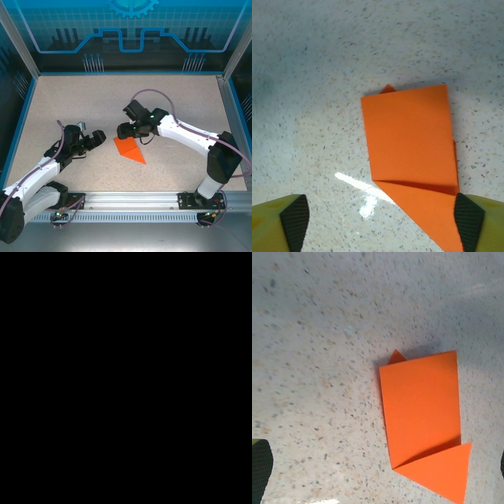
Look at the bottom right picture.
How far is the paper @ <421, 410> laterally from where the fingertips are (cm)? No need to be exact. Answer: About 3 centimetres to the right, I think.
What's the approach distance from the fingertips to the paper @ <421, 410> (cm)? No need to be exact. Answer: Still 12 centimetres.
